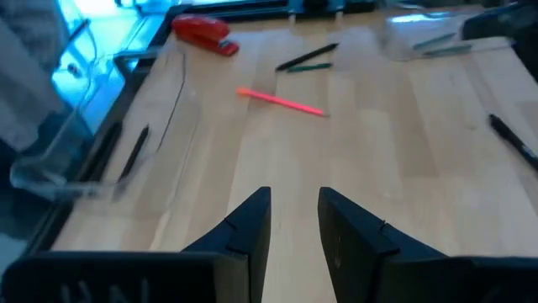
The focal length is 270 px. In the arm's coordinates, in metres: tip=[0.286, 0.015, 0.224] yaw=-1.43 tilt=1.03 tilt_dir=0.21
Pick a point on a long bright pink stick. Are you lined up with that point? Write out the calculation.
Long bright pink stick: at (244, 91)
Spot straight below the gripper: below the image
Offset right in the image ≈ -0.087 m
Offset up in the image ≈ 0.360 m
Image right, in the arm's axes = (cos(yaw), sin(yaw)) = (cos(-1.43), sin(-1.43)) = (0.140, -0.990)
Image up, in the arm's axes = (-sin(yaw), cos(yaw)) = (0.990, 0.140)
Move = offset right * image right + offset up * image up = -0.087 * (0.140, -0.990) + 0.360 * (0.990, 0.140) = (0.344, 0.137) m
New position = tip + move = (0.286, 0.015) + (0.344, 0.137) = (0.630, 0.152) m
Distance to move = sqrt(0.344^2 + 0.137^2) = 0.370 m
Lined up (within 0.02 m)? 0.370 >= 0.02, so no
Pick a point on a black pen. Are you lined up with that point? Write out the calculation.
Black pen: at (498, 124)
Spot straight below the gripper: below the image
Offset right in the image ≈ 0.298 m
Offset up in the image ≈ 0.227 m
Image right, in the arm's axes = (cos(yaw), sin(yaw)) = (cos(-1.43), sin(-1.43)) = (0.140, -0.990)
Image up, in the arm's axes = (-sin(yaw), cos(yaw)) = (0.990, 0.140)
Move = offset right * image right + offset up * image up = 0.298 * (0.140, -0.990) + 0.227 * (0.990, 0.140) = (0.266, -0.263) m
New position = tip + move = (0.286, 0.015) + (0.266, -0.263) = (0.552, -0.248) m
Distance to move = sqrt(0.266^2 + (-0.263)^2) = 0.374 m
Lined up (within 0.02 m)? 0.374 >= 0.02, so no
